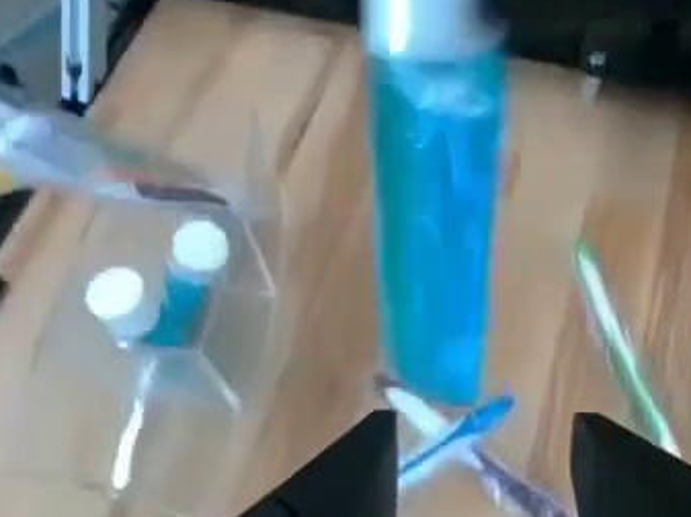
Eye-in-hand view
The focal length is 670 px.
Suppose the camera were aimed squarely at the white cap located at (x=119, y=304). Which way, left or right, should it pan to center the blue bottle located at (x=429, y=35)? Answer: Right.
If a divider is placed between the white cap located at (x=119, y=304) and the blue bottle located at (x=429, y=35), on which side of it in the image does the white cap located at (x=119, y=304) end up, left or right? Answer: Left.
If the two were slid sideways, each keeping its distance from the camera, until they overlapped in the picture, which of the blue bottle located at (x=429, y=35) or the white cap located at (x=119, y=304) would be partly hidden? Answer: The white cap.
